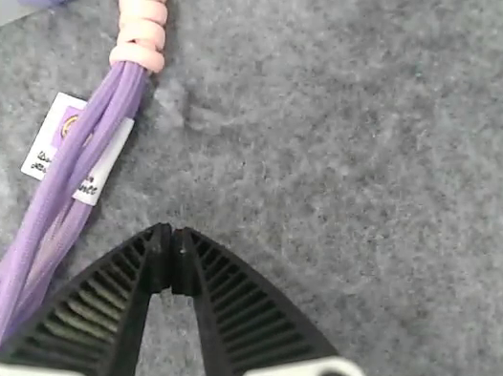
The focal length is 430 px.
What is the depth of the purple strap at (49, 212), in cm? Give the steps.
Real size: about 1.7 cm
Edges: (30, 202), (80, 230)
Apparent size = sqrt((80 - 30)^2 + (230 - 202)^2) = 57 px
Depth = focal length * real size / apparent size = 430 * 1.7 / 57 = 12.8 cm
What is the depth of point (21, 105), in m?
0.14
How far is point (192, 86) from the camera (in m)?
0.14
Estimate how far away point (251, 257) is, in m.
0.14
